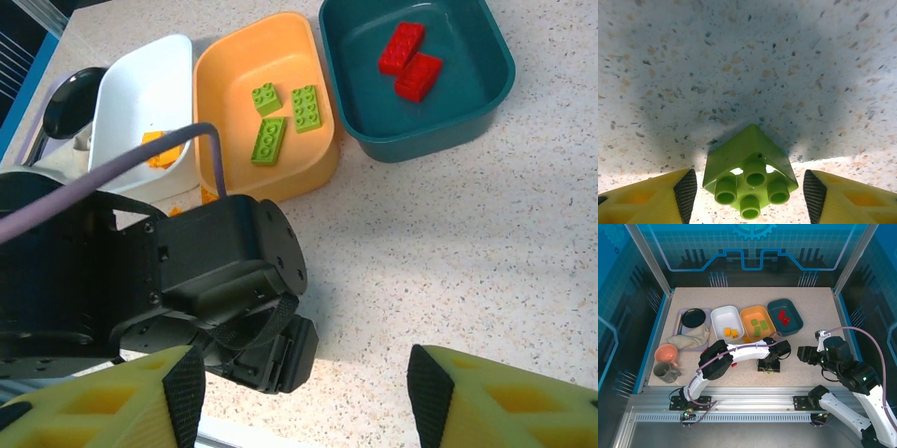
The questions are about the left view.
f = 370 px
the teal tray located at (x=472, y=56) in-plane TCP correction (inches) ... 7 to the right and 3 up
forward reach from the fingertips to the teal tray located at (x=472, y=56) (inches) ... 15
